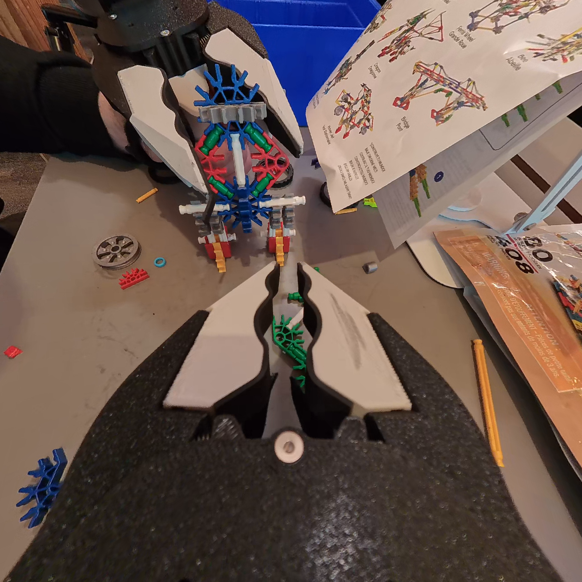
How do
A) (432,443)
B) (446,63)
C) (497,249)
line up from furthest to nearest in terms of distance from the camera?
(497,249)
(446,63)
(432,443)

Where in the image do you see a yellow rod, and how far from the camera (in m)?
[486, 403], 0.176 m

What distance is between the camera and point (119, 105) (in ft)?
0.45

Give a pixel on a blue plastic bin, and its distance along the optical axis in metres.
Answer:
(302, 53), 0.272 metres

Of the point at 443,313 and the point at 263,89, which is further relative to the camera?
the point at 443,313

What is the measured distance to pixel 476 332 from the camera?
20.8 centimetres

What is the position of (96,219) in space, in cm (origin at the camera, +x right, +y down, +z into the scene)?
(-19.4, -7.1, 24.4)

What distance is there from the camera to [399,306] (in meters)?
0.22

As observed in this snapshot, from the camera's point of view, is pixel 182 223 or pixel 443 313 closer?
pixel 443 313

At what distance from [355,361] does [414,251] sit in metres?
0.20

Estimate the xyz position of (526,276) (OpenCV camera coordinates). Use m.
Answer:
(0.216, -0.013, 0.224)

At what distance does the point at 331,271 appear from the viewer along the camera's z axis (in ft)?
0.76

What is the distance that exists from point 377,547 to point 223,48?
22.8 centimetres

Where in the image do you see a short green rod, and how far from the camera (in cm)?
[296,353], 18.1 cm

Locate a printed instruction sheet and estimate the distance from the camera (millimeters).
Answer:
(425, 104), 135 millimeters

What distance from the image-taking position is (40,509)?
13.5 cm

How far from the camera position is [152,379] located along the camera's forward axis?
0.227 ft

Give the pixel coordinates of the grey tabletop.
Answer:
[78, 315]

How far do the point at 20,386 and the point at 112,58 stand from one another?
22.4 centimetres

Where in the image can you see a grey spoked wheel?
(116, 252)

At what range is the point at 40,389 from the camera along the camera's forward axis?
0.552 feet

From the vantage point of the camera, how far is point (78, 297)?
203mm

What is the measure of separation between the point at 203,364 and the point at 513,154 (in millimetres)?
192
